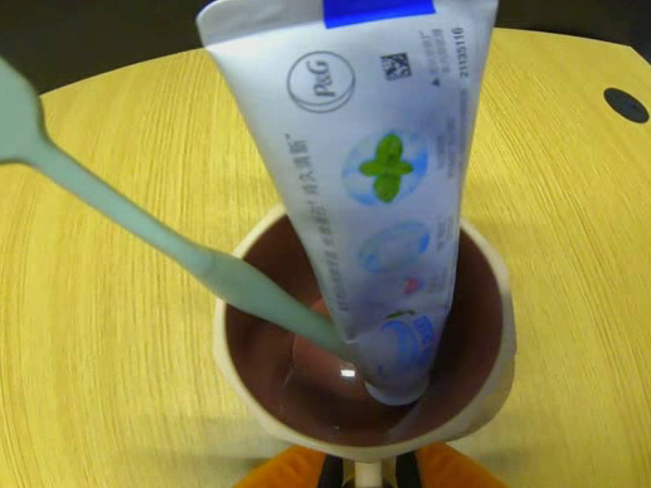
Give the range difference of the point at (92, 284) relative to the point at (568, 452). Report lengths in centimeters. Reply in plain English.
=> Around 5.7 centimeters deeper.
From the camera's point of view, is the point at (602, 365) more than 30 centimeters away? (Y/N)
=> N
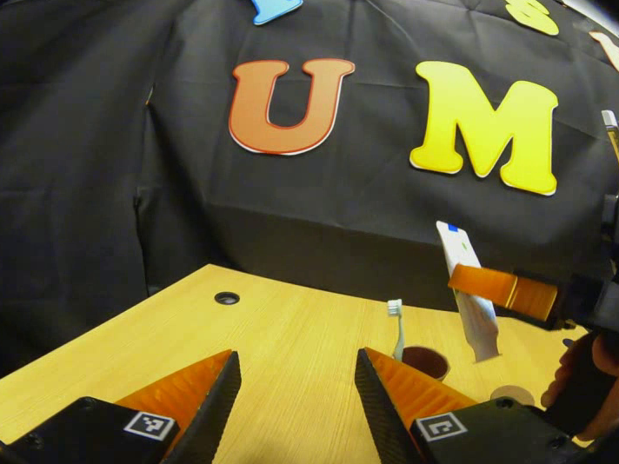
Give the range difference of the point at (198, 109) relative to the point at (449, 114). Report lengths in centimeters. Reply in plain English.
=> Around 10.1 centimeters deeper.
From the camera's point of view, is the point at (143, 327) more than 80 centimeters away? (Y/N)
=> N
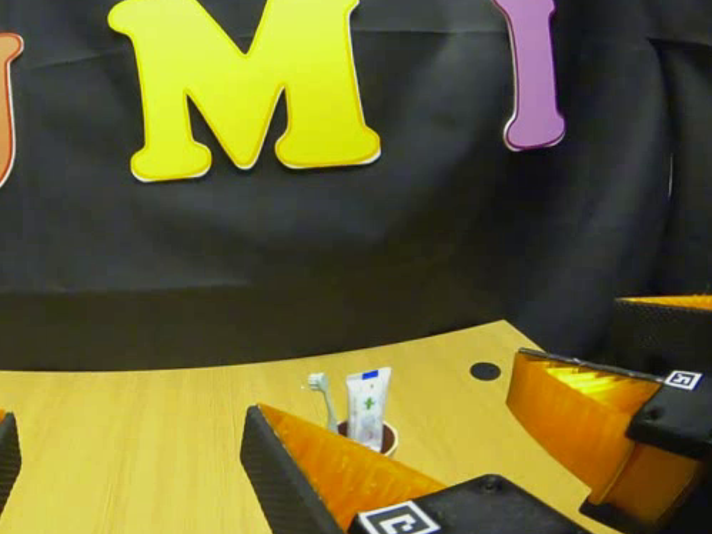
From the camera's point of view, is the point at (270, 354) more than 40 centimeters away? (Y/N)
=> Y
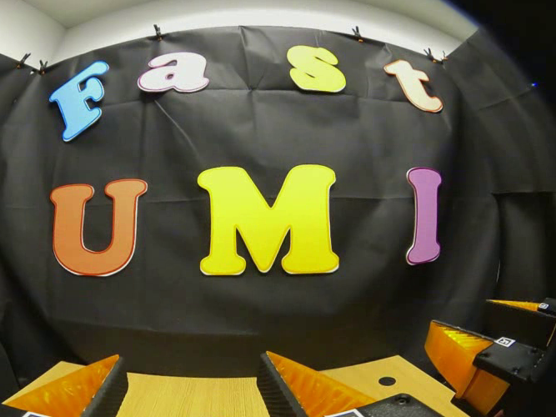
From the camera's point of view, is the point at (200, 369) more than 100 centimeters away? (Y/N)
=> N
